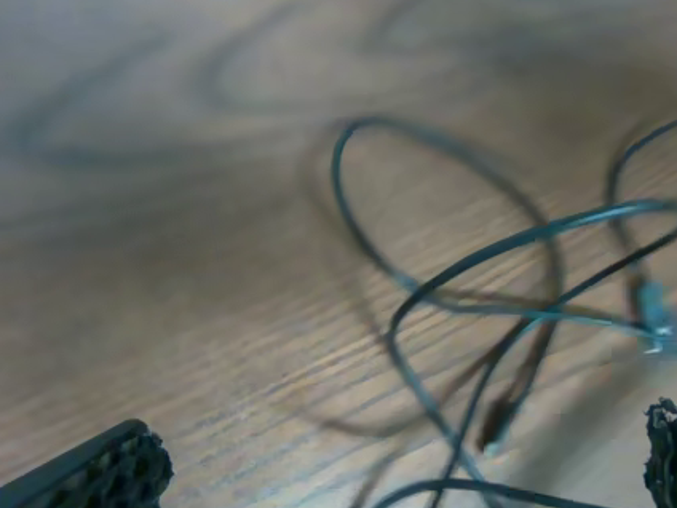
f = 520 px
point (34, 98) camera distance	26.6 cm.
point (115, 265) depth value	24.9 cm.
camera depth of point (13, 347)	23.1 cm.
